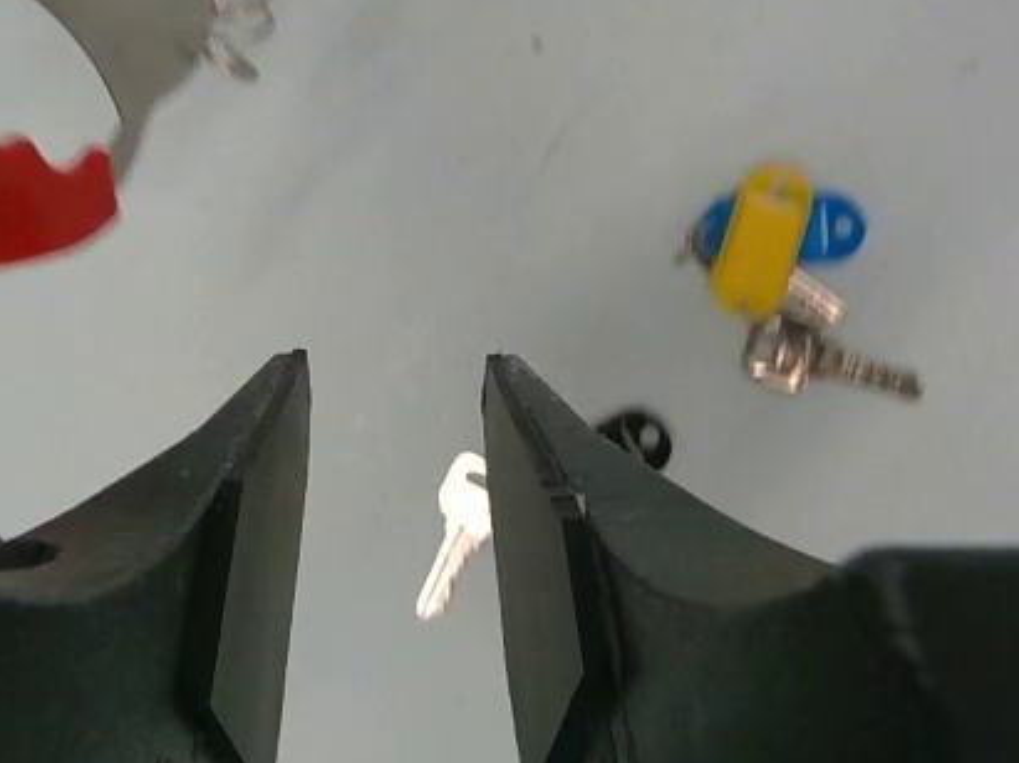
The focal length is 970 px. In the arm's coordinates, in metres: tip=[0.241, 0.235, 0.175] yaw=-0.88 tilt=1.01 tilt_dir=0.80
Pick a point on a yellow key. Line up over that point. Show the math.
Yellow key: at (757, 256)
Spot straight below the gripper: (492, 370)
Offset right in the picture: about 0.081 m
Offset up in the picture: about 0.034 m
Picture right, in the arm's axes = (cos(yaw), sin(yaw)) = (cos(-0.88), sin(-0.88)) = (0.637, -0.771)
Picture up, in the arm's axes = (-sin(yaw), cos(yaw)) = (0.771, 0.637)
Move = offset right * picture right + offset up * picture up = 0.081 * (0.637, -0.771) + 0.034 * (0.771, 0.637) = (0.078, -0.041) m
Target = tip + move = (0.241, 0.235) + (0.078, -0.041) = (0.319, 0.194) m
Distance to move = sqrt(0.078^2 + (-0.041)^2) = 0.088 m
Already lined up (within 0.02 m)? 0.088 >= 0.02, so no
